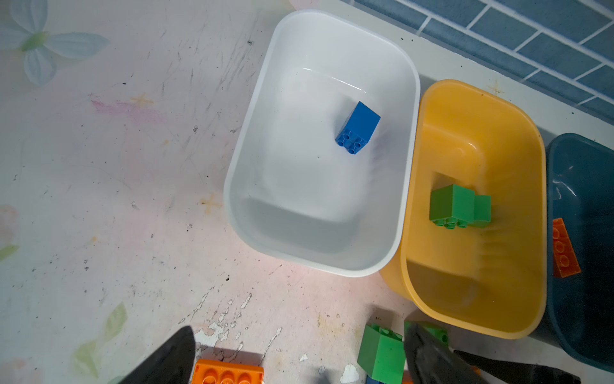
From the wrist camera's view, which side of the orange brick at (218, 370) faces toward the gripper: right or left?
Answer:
right
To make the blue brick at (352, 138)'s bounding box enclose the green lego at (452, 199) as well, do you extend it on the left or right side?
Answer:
right
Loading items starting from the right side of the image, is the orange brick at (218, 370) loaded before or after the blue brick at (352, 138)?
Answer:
after
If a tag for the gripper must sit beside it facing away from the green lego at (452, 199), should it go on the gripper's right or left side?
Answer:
left
